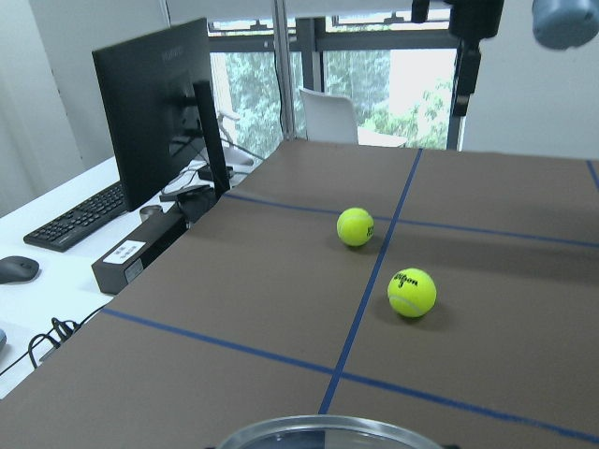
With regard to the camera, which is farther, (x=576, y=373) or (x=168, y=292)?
(x=168, y=292)

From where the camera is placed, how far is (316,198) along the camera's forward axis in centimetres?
97.8

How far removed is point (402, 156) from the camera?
1.15 m

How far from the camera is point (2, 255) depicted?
105.3 centimetres

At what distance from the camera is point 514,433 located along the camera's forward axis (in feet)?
1.57

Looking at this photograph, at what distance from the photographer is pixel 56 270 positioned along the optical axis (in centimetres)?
98.3

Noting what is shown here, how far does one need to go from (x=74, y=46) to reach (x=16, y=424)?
194.4 cm

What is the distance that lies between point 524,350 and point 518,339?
20mm

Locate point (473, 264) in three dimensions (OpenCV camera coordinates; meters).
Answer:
(0.296, 0.065, 0.740)

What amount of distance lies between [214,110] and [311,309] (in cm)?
60.2

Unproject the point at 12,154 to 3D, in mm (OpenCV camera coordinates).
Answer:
(-1452, -363, 2191)

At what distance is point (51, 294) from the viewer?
910 mm

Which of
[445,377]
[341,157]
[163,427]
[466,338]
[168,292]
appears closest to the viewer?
[163,427]

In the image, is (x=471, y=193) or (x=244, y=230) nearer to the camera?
(x=244, y=230)

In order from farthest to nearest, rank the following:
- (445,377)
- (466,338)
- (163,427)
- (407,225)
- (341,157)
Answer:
(341,157) → (407,225) → (466,338) → (445,377) → (163,427)

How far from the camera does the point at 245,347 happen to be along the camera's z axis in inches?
24.03

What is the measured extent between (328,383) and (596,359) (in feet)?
1.13

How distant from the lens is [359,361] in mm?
576

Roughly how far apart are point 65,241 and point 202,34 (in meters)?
0.63

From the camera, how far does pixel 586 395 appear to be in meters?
0.51

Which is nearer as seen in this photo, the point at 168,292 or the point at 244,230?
the point at 168,292

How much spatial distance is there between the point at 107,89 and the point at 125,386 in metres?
0.53

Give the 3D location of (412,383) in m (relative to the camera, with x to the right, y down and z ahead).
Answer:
(0.140, 0.197, 0.541)
